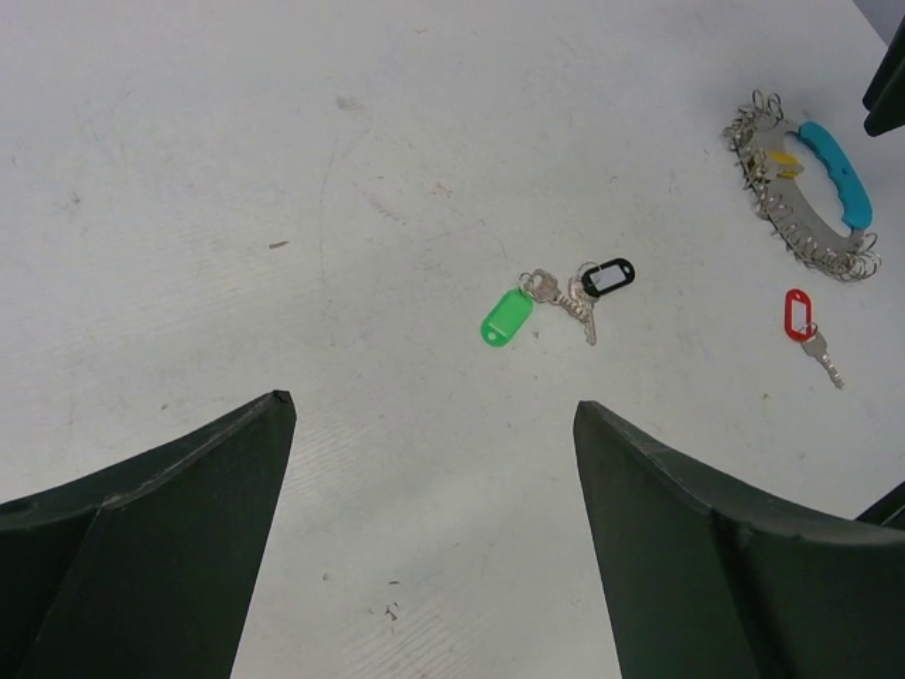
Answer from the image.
Select the object closer to the gripper's fingertips: the green-tagged key @ <514, 307> or the red-tagged key @ <799, 324>.
the green-tagged key
Would the black-tagged key @ <601, 279> be close enough for the gripper fingertips to reach if they can move at most 70 centimeters in a straight line? Reply YES or NO.
YES
